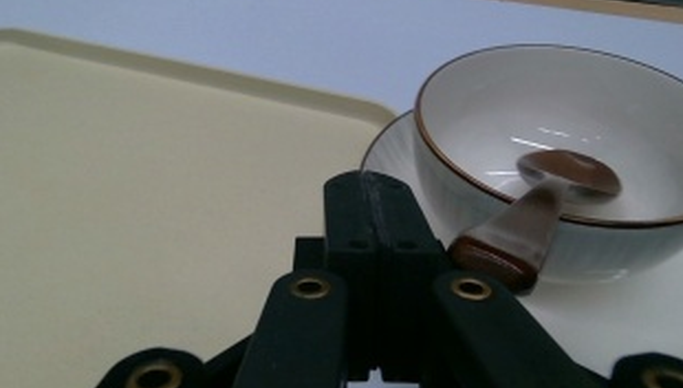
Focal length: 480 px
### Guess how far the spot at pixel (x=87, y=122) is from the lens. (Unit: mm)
~307 millimetres

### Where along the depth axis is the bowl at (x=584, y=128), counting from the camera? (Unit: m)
~0.224 metres

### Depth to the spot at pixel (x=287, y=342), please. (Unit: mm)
~63 millimetres

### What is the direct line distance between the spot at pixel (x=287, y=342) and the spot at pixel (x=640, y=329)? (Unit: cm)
~18.5 centimetres

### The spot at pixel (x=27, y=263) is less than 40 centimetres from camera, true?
Yes

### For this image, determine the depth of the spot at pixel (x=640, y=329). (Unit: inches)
~7.6 inches

